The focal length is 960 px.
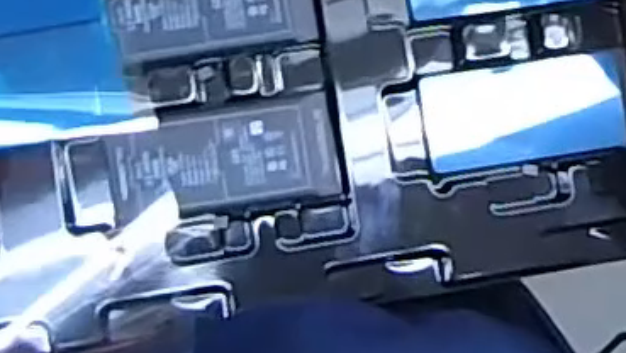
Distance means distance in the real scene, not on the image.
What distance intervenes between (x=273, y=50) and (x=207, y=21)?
0.025m

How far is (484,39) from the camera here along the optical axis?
0.344 meters

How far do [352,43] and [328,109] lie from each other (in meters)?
0.025

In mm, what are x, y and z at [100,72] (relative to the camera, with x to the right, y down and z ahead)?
(-77, -38, 349)

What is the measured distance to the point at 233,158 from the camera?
33.1 cm

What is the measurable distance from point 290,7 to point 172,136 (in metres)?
0.061

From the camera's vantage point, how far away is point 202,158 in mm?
330

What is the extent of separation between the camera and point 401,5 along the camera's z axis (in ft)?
1.112

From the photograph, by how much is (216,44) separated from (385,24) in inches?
2.36

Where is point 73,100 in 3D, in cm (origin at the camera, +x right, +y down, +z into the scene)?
(-8.6, -2.7, 34.7)

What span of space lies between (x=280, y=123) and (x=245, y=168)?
20 millimetres

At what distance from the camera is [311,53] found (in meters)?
0.335

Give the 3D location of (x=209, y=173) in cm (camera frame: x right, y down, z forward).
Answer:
(-3.5, -0.1, 33.0)

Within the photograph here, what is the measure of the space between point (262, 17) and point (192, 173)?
0.060 m

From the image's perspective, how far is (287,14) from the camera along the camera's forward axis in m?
0.335

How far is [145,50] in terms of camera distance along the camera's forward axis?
329 millimetres

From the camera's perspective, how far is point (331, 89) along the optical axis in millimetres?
333

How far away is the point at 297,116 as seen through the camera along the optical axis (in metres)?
0.333
